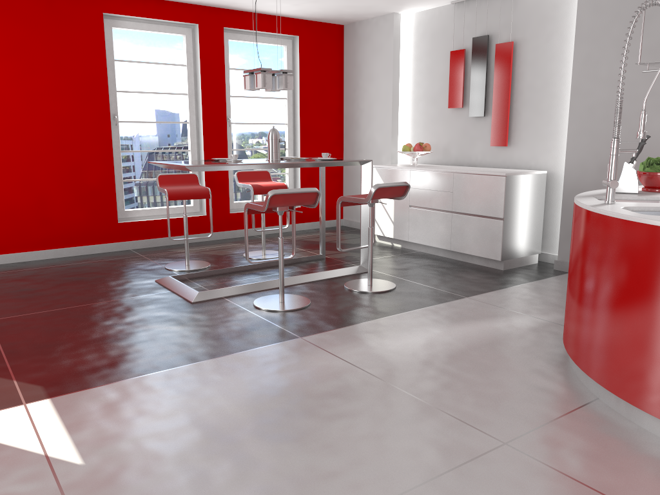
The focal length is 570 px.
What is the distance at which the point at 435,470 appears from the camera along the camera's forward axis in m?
2.09

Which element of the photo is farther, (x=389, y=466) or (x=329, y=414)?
(x=329, y=414)

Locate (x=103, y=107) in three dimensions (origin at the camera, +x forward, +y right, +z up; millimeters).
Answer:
(5798, -2298, 1415)

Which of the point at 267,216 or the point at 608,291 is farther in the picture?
the point at 267,216

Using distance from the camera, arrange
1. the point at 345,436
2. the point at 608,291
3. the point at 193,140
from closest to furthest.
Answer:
the point at 345,436
the point at 608,291
the point at 193,140

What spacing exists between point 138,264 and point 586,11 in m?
4.55

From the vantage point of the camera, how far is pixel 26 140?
17.8 feet

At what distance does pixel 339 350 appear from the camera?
10.7 ft

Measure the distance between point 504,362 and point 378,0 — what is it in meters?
4.36

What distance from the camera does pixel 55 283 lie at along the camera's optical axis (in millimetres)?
4738

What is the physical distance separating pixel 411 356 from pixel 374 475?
118 centimetres

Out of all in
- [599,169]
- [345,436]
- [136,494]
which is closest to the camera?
[136,494]

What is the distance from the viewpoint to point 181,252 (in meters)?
5.99

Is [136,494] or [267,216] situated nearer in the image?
[136,494]

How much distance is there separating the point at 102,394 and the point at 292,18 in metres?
5.46

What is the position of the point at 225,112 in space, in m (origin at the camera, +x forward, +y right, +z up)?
(6.57, -1.20, 1.55)

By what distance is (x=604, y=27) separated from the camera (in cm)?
464

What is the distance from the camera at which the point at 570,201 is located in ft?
16.6

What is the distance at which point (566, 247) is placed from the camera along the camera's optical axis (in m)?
5.14

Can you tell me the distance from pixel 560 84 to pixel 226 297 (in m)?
3.56

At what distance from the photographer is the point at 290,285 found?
4.67 meters

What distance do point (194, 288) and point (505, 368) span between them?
8.46 ft

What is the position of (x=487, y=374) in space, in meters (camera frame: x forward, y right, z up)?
(2.94, 0.81, -0.65)
